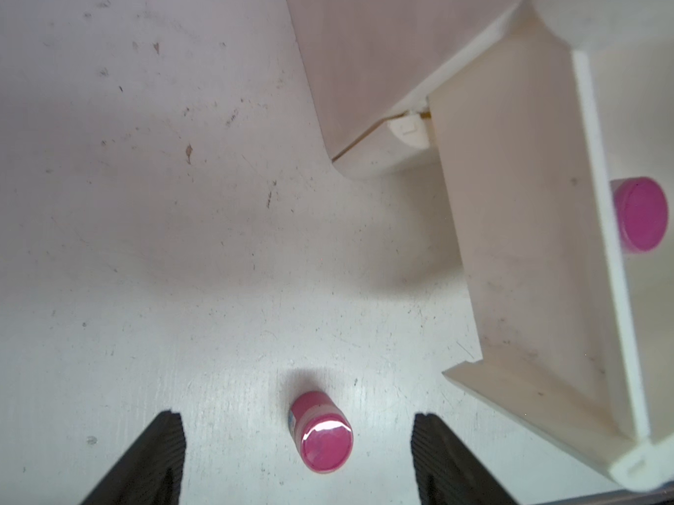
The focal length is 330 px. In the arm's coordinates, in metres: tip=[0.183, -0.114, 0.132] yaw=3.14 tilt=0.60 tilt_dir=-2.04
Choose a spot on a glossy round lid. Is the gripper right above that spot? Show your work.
Glossy round lid: at (323, 438)
Spot straight below the gripper: (252, 341)
Gap right in the image ≈ 0.038 m
Gap up in the image ≈ -0.049 m
Image right, in the arm's axes = (cos(yaw), sin(yaw)) = (cos(3.14), sin(3.14)) = (-1.000, 0.002)
Image up, in the arm's axes = (-sin(yaw), cos(yaw)) = (-0.002, -1.000)
Move = gap right × image right + gap up × image up = 0.038 × (-1.000, 0.002) + (-0.049) × (-0.002, -1.000) = (-0.038, 0.049) m
Goal = tip + move = (0.183, -0.114) + (-0.038, 0.049) = (0.145, -0.065) m
Length of the move = √((-0.038)² + 0.049²) = 0.062 m
Lined up (within 0.02 m)? 0.062 ≥ 0.02, so no
